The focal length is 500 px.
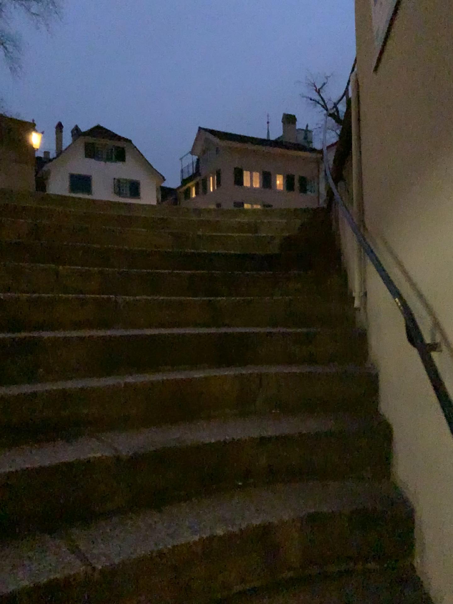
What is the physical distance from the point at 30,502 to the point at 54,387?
1.67 feet

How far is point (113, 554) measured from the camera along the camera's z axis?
4.04 feet

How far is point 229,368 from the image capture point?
2219 millimetres

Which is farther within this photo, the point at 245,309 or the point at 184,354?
the point at 245,309

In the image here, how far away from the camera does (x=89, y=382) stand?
1.94m

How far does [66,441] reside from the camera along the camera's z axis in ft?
5.31

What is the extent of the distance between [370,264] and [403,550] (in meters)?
1.18

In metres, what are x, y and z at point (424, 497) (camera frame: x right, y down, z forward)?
(0.55, 0.56, 1.39)

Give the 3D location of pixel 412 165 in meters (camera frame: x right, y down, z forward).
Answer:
(0.55, -0.38, 1.48)

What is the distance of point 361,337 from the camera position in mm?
2510

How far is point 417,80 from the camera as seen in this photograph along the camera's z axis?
1416 mm

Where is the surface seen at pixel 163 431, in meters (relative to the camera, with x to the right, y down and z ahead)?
(-0.22, 0.48, 1.75)

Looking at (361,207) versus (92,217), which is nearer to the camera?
(361,207)

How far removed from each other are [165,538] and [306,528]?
0.45m

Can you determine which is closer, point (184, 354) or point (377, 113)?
point (377, 113)

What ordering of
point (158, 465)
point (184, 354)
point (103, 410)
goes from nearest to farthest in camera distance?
point (158, 465)
point (103, 410)
point (184, 354)

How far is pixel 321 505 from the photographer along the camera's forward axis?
1541 millimetres

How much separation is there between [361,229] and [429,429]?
3.95 ft

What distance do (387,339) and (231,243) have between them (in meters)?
1.81

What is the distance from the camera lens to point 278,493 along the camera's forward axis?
161 centimetres

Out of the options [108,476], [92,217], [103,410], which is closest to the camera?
[108,476]

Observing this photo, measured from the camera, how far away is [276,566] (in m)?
1.45

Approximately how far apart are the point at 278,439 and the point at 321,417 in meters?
0.22
